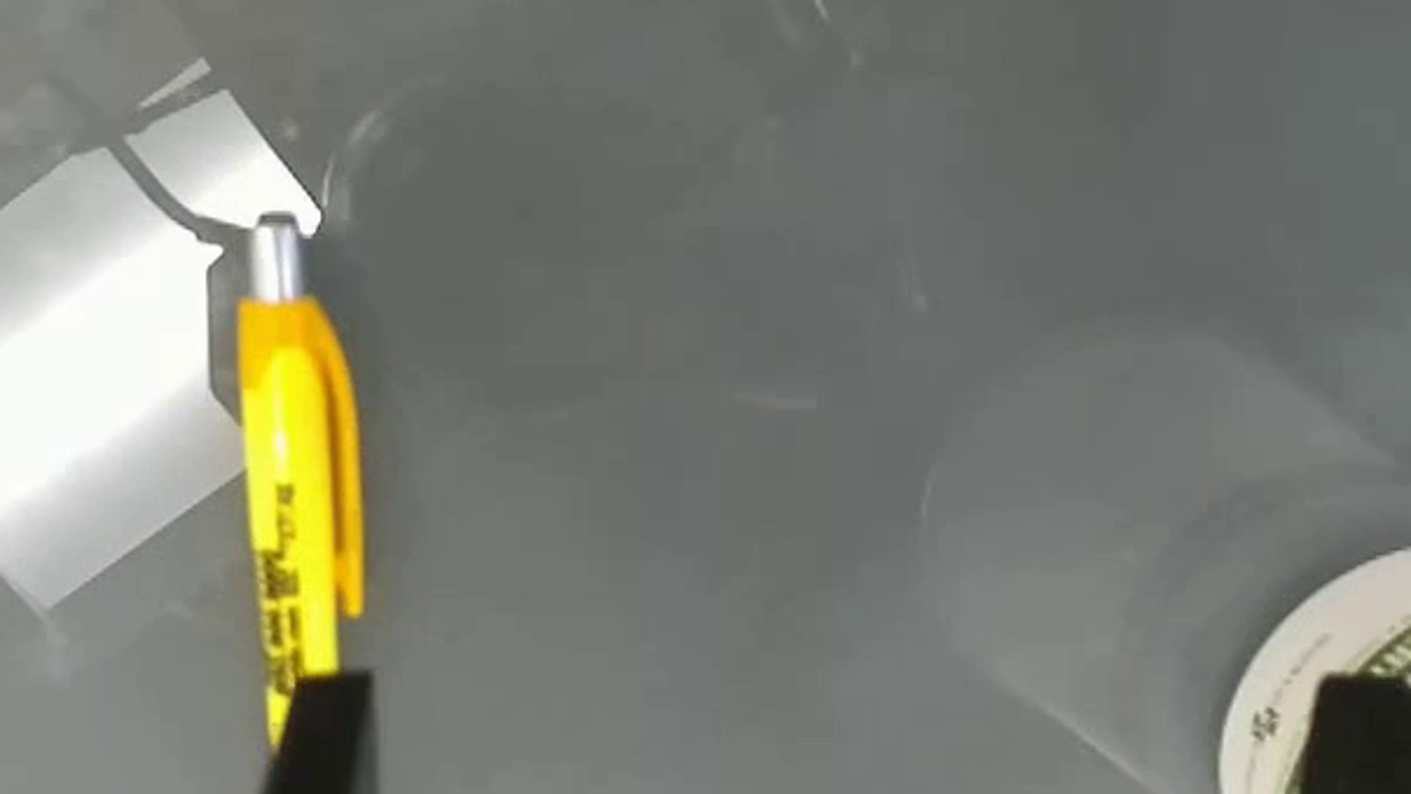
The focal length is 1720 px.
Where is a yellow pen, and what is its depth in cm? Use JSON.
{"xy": [293, 378], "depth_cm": 22.5}
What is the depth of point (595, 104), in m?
0.226
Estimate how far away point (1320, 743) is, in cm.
15.6
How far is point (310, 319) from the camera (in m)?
0.226
